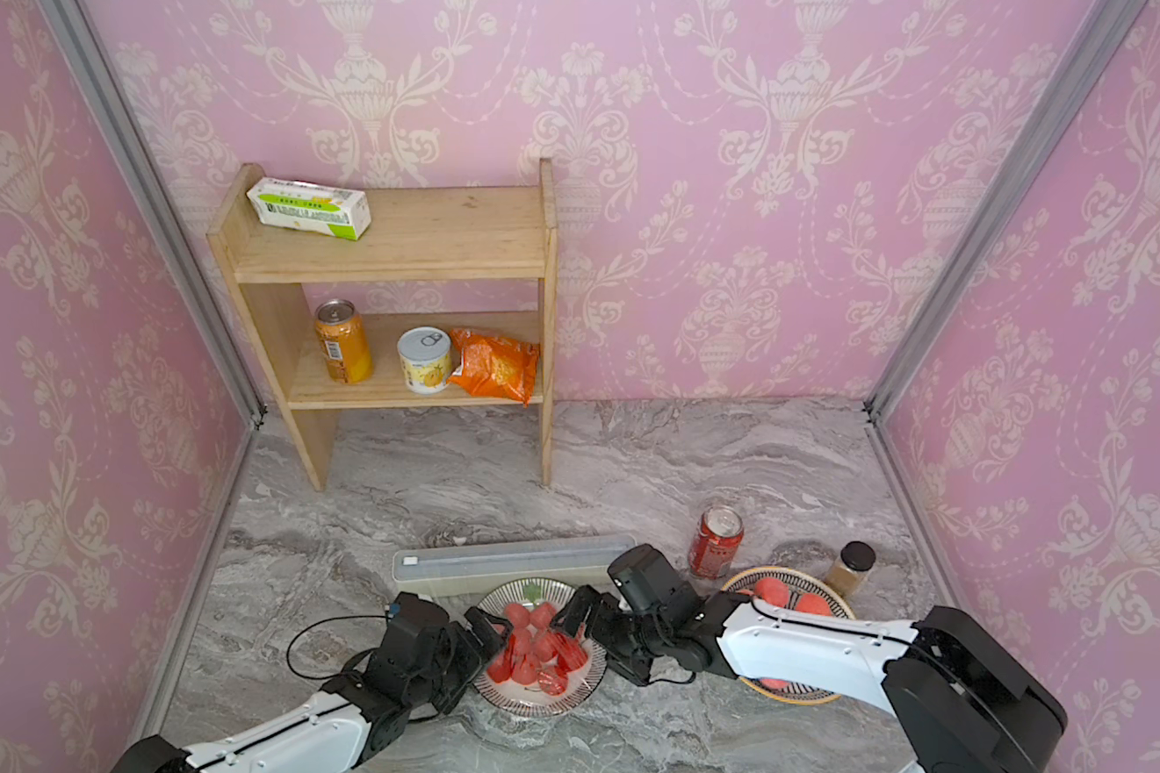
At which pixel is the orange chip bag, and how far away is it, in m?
(490, 367), 0.920 m
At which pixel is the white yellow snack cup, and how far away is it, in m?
(425, 351), 0.924 m
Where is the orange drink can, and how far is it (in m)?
(344, 340), 0.897 m
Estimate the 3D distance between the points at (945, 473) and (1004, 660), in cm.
70.3
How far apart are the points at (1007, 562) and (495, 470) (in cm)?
78.7
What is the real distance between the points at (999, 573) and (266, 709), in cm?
106.3
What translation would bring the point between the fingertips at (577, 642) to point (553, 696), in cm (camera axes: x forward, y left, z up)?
-3.8, 3.4, -6.0
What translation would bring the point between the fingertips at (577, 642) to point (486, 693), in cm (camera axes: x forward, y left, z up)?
-3.4, 12.2, -5.8
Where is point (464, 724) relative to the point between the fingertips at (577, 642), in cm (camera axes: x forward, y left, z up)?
-2.6, 15.1, -10.1
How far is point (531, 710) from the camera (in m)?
0.84
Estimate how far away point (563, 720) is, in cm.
86.0
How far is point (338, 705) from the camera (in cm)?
60.6
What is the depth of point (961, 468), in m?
1.05
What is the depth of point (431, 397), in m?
0.94
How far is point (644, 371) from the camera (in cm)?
120.7
